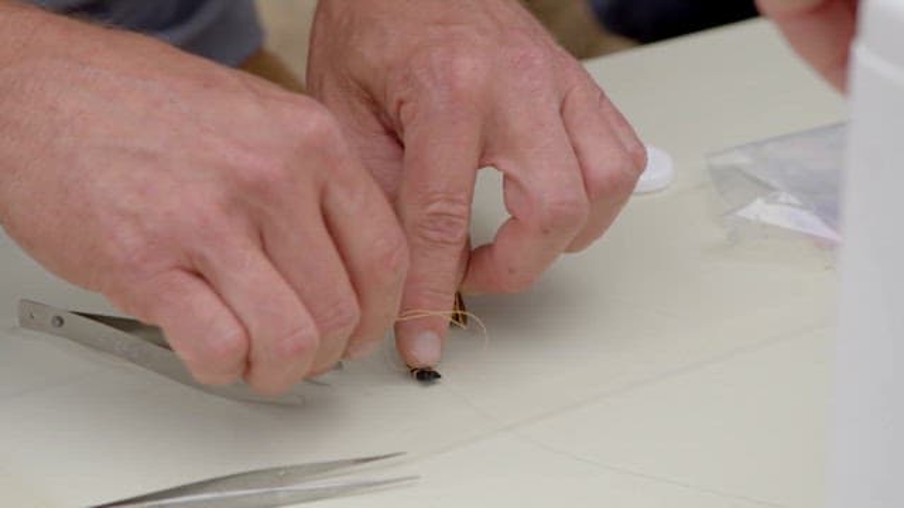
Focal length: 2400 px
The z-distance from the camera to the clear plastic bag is 97.2 cm.
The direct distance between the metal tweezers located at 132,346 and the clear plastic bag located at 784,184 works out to 27.7 cm.
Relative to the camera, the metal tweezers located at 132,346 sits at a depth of 87.3 cm.
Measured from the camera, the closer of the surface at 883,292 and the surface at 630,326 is the surface at 883,292.
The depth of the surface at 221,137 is 81.1 cm.
